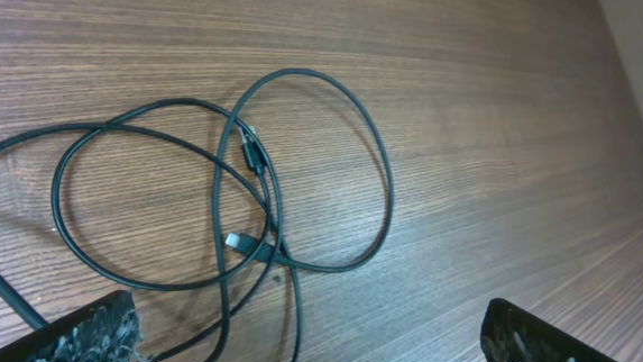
Prompt: So is the surface at (213, 108) further from the camera than 34 cm, would you say?
Response: No

Prompt: So is the surface at (438, 66) further from the camera than 19 cm, would you say?
Response: Yes

Prompt: So is the surface at (594, 28) further from the camera than 160 cm, would you say?
Response: No

Prompt: So is the surface at (474, 231) further from the camera than 60 cm, would you say?
Response: No

Prompt: So is the surface at (214, 182) further from the camera than 9 cm, would you say?
Response: Yes

Prompt: So is the surface at (102, 300) further from the camera than 5.7 cm, would you say?
Response: Yes

